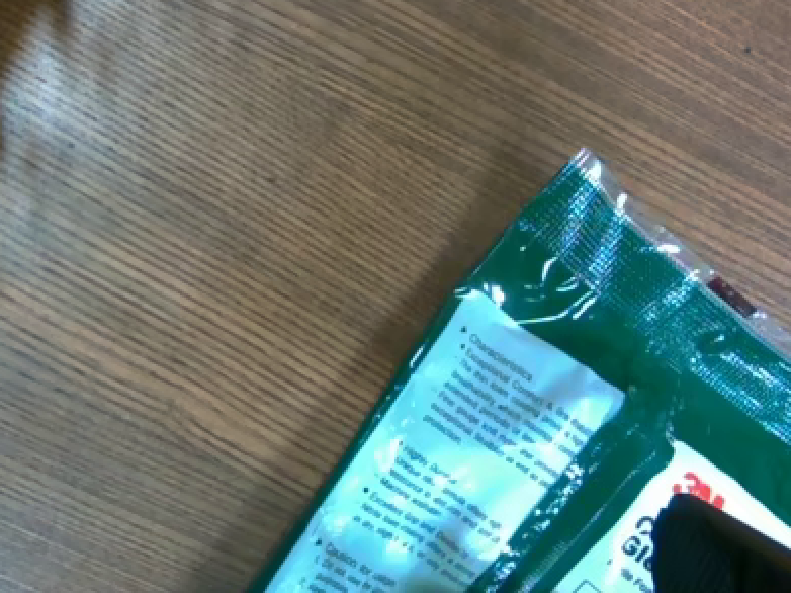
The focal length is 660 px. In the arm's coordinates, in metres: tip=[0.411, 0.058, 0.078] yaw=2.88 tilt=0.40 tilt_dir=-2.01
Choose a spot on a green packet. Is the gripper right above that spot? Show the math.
Green packet: at (599, 391)
Where the gripper would land: (282, 405)
Gap right in the image ≈ 0.086 m
Gap up in the image ≈ 0.005 m
Image right, in the arm's axes = (cos(yaw), sin(yaw)) = (cos(2.88), sin(2.88)) = (-0.966, 0.259)
Image up, in the arm's axes = (-sin(yaw), cos(yaw)) = (-0.259, -0.966)
Move = gap right × image right + gap up × image up = 0.086 × (-0.966, 0.259) + 0.005 × (-0.259, -0.966) = (-0.084, 0.017) m
New position = tip + move = (0.411, 0.058) + (-0.084, 0.017) = (0.327, 0.075) m
Length of the move = √((-0.084)² + 0.017²) = 0.086 m
Lined up (within 0.02 m)? 0.086 ≥ 0.02, so no
